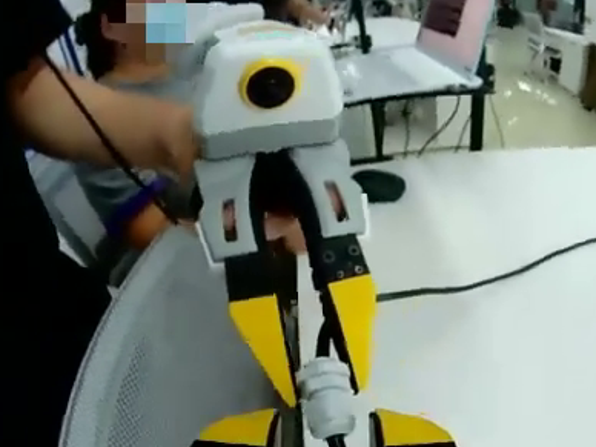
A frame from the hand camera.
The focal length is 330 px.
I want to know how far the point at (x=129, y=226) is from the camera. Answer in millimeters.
about 505 mm

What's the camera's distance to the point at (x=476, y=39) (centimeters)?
about 42.6 cm

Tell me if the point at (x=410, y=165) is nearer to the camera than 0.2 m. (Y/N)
N

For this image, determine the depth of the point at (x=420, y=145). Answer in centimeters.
about 195.8 cm

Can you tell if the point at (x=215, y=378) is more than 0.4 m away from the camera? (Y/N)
N

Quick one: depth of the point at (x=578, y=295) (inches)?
about 11.2 in

